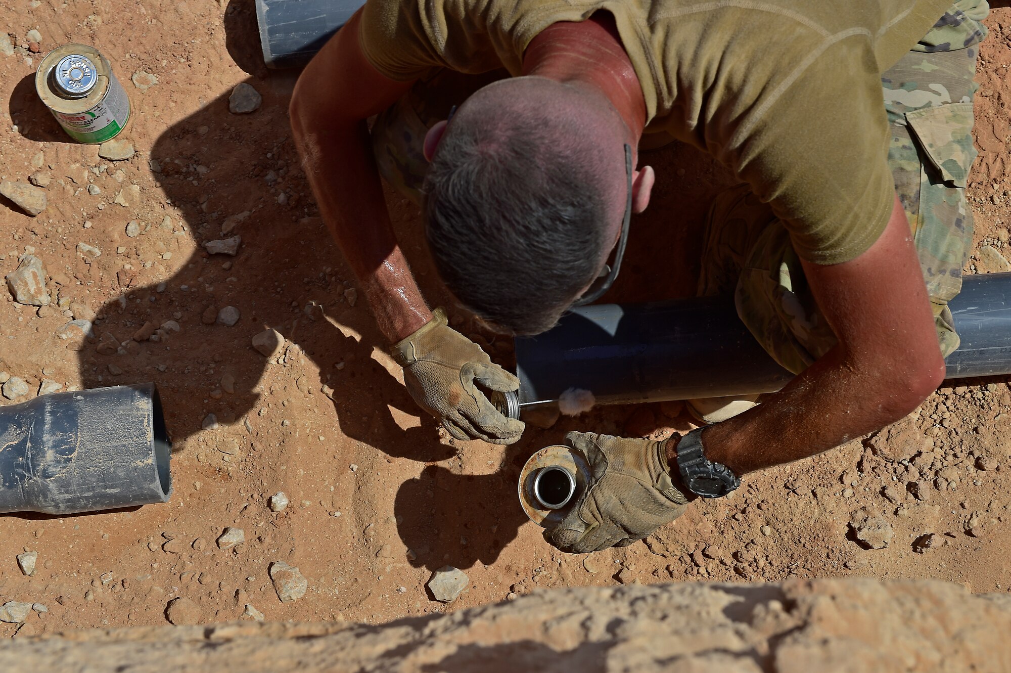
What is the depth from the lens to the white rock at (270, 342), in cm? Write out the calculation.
Edge pixels: (256, 334), (278, 352)
True size across the line of sight ≈ 10.2 cm
Apparent size = √((278 - 256)² + (352 - 334)²) = 28 px
Focal length ≈ 710 px
Distance from the camera = focal length × true size / apparent size = 710 × 10.2 / 28 = 258.6 cm
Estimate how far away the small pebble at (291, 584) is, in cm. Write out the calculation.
Edge pixels: (284, 562), (284, 602)
True size across the line of sight ≈ 13.3 cm
Apparent size = 602 - 562 = 40 px
Distance from the camera = focal length × true size / apparent size = 710 × 13.3 / 40 = 236.1 cm
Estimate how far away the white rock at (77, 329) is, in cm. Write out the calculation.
Edge pixels: (55, 331), (92, 328)
True size across the line of sight ≈ 13.0 cm
Apparent size = √((92 - 55)² + (331 - 328)²) = 37 px
Distance from the camera = focal length × true size / apparent size = 710 × 13.0 / 37 = 249.5 cm
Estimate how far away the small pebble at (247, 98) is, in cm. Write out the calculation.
Edge pixels: (228, 98), (261, 98)
True size across the line of sight ≈ 13.2 cm
Apparent size = 261 - 228 = 33 px
Distance from the camera = focal length × true size / apparent size = 710 × 13.2 / 33 = 284.0 cm
